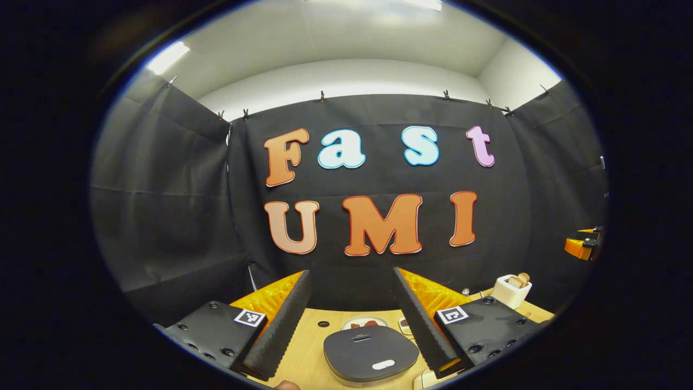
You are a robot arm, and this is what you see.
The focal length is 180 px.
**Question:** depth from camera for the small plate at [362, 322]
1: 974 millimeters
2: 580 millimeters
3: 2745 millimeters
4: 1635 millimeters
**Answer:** 2

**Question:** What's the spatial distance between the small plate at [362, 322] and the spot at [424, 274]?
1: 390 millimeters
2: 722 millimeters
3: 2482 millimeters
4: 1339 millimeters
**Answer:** 1

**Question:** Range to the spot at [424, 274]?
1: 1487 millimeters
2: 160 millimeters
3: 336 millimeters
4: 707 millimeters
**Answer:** 4

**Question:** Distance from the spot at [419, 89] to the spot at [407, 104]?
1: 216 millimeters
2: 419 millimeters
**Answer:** 1

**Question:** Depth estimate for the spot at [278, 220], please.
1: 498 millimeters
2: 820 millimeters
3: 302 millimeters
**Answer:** 2

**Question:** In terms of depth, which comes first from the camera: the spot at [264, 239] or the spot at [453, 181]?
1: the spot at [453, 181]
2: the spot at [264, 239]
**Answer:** 1

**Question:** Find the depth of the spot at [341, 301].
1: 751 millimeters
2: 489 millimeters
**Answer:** 1

